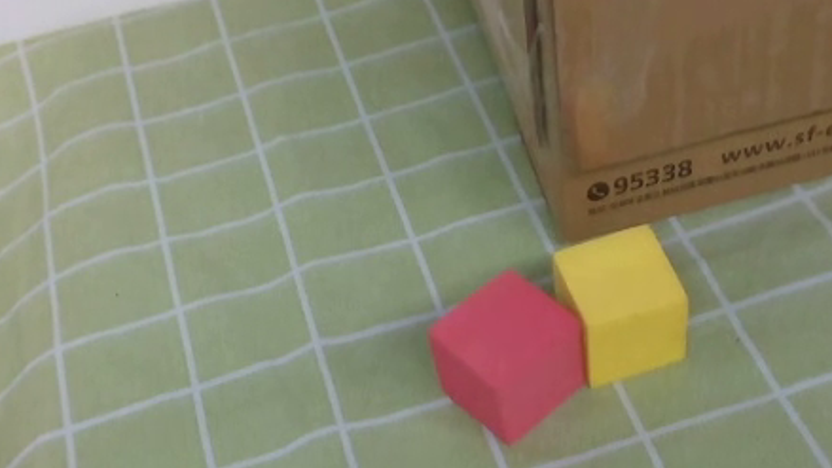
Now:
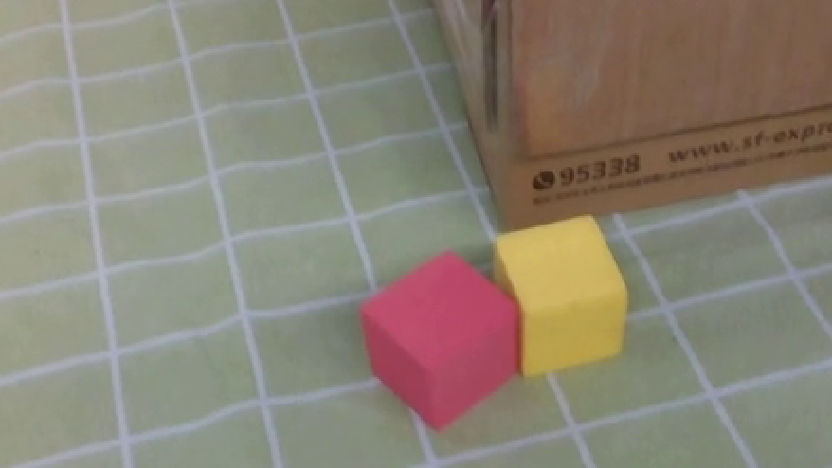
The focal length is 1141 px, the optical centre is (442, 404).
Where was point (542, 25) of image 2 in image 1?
[589, 46]
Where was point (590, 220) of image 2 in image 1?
[646, 229]
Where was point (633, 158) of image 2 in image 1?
[686, 162]
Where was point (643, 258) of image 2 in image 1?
[702, 260]
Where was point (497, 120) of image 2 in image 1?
[549, 137]
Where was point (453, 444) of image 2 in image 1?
[526, 458]
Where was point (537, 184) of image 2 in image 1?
[592, 195]
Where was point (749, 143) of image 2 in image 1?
[801, 138]
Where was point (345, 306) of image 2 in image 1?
[413, 328]
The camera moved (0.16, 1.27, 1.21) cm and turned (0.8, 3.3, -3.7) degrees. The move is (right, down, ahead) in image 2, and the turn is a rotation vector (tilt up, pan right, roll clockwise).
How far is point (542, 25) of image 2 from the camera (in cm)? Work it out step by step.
Same point in image 1: (589, 46)
Lens distortion: small
With the camera's turn undone = (589, 46) rotated by (-0.8, -3.3, 3.7) degrees = (544, 74)
Parallax in y = 74 - 25 = 49 px
Pixels from centre = 74 - 404 = -330 px
Depth = (focal length * move down - pixels from centre * move ahead) / parallax = (1141 * 1.27 - (-330) * 1.21) / 49 = (1449.07 - (-399.3)) / 49 = 1848.37 / 49 = 37.7 cm
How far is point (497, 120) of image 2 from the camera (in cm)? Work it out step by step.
Same point in image 1: (549, 137)
Lens distortion: small
With the camera's turn undone = (549, 137) rotated by (-0.8, -3.3, 3.7) degrees = (499, 160)
Parallax in y = 160 - 120 = 40 px
Pixels from centre = 160 - 404 = -244 px
Depth = (focal length * move down - pixels from centre * move ahead) / parallax = (1141 * 1.27 - (-244) * 1.21) / 40 = (1449.07 - (-295.24)) / 40 = 1744.31 / 40 = 43.6 cm
